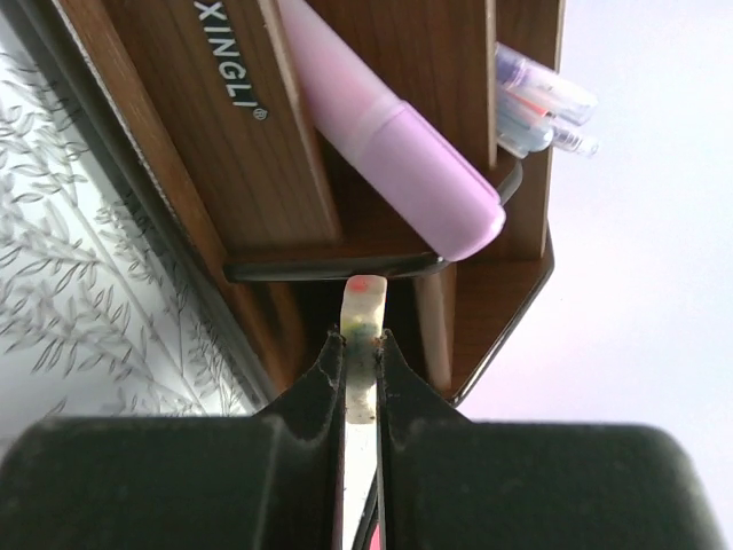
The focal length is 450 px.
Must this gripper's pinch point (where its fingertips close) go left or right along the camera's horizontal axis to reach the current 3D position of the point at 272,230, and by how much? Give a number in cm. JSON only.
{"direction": "left", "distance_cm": 2.9}

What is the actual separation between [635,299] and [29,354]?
50.8 cm

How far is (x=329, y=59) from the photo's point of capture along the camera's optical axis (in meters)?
0.12

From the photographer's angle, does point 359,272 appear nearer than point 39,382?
No

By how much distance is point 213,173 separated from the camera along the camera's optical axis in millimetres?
137

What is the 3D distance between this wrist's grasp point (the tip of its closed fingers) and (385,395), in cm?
5.9

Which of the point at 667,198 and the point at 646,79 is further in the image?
the point at 667,198

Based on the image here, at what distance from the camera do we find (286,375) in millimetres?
208

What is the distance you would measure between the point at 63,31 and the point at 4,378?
0.08 meters

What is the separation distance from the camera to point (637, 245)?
1.428 feet

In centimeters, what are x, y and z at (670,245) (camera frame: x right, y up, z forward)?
(29.2, 3.3, 42.8)

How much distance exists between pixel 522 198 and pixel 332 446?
175 millimetres

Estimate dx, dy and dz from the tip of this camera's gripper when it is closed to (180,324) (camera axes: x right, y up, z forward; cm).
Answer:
(-6.3, 0.4, 0.6)

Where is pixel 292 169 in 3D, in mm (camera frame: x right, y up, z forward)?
(-21, 32, 128)

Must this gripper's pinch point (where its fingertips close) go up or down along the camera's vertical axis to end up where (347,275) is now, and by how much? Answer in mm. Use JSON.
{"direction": "up", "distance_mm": 21}

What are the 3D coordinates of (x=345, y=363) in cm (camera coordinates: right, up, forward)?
(-0.6, -2.3, 12.5)

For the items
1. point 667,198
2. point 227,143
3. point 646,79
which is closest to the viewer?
point 227,143

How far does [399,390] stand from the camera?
0.307 ft

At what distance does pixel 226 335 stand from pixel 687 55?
0.41 m

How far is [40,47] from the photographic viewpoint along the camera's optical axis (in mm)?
107

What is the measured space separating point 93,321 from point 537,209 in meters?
0.19

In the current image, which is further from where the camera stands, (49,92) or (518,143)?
(518,143)

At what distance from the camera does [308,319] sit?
213mm

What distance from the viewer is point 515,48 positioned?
177mm

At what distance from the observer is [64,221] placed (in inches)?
4.43

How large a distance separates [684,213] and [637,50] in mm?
154

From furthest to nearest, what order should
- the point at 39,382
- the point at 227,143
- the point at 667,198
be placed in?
the point at 667,198 > the point at 227,143 > the point at 39,382
